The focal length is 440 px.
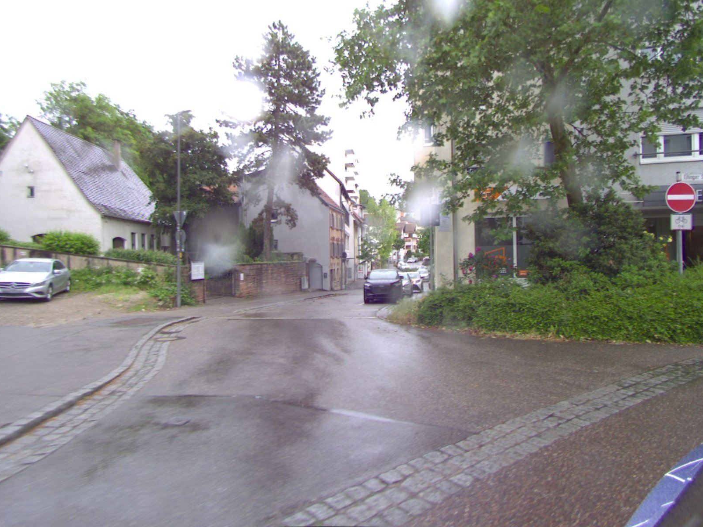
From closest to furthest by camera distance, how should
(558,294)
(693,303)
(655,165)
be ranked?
(693,303) → (558,294) → (655,165)

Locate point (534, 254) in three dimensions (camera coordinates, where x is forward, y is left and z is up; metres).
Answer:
(10.74, -4.38, 0.20)

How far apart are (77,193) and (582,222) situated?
2837cm

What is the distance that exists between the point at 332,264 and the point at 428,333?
1099 inches

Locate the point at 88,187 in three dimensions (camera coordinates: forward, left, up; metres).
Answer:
(27.81, 17.33, 4.81)

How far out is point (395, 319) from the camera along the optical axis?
12.1m

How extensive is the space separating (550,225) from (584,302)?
2387mm

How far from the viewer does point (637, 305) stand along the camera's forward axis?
8.47 m

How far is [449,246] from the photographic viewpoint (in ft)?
57.6

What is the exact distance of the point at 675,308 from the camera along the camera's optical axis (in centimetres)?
821

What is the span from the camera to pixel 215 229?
37089 mm

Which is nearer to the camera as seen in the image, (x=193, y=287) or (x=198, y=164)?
(x=193, y=287)

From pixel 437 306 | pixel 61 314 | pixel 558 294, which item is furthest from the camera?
pixel 61 314

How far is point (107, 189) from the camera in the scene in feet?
100

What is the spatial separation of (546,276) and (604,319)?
203 cm

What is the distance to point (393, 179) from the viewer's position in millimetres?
12731

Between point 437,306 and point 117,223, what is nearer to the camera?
point 437,306

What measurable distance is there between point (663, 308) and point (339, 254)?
108 feet

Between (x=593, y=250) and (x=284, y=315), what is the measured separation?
29.7ft

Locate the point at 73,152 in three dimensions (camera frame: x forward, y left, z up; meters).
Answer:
(29.34, 19.38, 7.42)

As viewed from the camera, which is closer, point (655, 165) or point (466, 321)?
point (466, 321)

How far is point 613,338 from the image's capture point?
27.1 ft

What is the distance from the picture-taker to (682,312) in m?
8.16
